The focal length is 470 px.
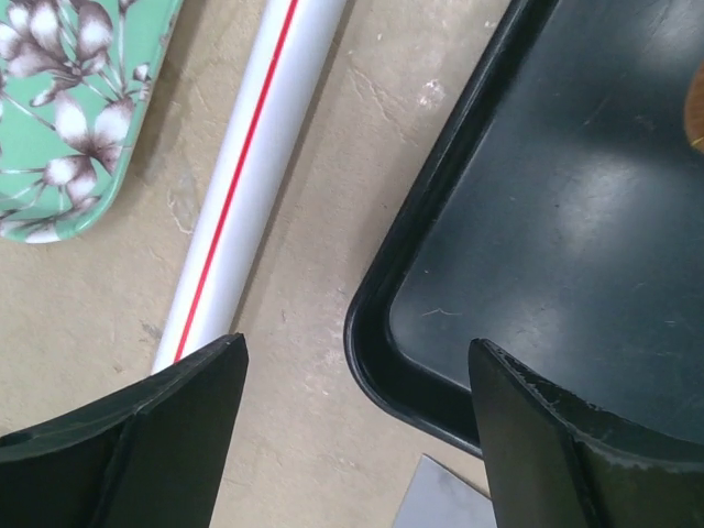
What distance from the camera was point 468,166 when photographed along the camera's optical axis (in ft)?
0.619

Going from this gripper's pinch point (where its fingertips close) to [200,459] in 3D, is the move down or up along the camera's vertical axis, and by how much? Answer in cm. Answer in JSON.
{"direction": "down", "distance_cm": 2.0}

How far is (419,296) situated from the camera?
205 millimetres

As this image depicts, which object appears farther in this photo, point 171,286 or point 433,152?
point 171,286

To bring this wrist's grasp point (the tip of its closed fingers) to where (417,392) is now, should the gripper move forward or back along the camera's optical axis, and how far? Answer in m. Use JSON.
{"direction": "forward", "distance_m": 0.056}

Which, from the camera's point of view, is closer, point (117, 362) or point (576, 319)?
point (576, 319)

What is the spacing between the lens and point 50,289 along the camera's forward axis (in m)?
0.227

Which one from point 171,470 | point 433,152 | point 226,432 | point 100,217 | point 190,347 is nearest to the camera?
point 171,470

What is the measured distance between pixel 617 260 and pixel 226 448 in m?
0.165

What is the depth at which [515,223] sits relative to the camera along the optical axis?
19.2 cm

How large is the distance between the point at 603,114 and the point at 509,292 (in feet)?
0.260

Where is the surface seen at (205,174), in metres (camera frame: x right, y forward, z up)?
(-0.062, 0.204, 0.038)

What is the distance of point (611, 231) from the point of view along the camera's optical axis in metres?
0.187

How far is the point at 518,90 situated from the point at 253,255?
0.401 feet

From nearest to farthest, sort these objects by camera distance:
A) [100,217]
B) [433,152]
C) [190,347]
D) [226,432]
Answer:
[226,432] < [433,152] < [190,347] < [100,217]

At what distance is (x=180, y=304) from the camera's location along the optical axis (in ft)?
0.625

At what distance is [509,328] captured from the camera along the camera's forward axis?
20.3cm

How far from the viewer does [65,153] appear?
205 millimetres

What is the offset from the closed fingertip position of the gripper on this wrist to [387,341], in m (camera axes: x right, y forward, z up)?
(0.015, 0.063, -0.009)

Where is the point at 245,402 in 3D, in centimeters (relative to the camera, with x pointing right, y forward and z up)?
(-5.1, 23.0, -6.6)

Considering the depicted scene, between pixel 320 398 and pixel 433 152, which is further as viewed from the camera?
pixel 320 398

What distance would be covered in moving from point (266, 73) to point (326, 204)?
0.057 metres

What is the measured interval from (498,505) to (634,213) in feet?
0.444

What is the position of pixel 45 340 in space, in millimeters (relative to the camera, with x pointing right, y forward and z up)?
(-147, 234, -37)

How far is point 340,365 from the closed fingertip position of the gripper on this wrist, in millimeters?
74

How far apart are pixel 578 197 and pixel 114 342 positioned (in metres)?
0.218

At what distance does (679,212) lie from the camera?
18.2 centimetres
